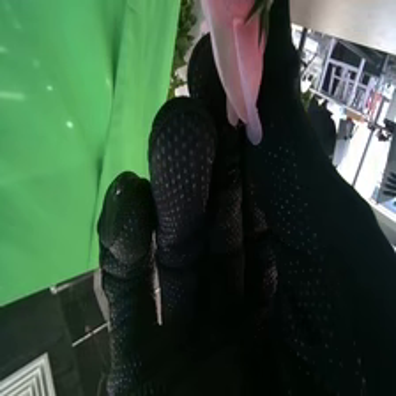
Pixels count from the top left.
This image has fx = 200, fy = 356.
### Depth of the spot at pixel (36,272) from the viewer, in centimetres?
104

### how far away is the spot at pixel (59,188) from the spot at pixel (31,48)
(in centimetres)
38

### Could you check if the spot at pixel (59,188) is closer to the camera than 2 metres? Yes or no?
yes

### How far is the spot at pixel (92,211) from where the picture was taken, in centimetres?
117

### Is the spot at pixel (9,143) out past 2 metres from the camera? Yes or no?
no

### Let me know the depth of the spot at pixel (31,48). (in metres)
0.77

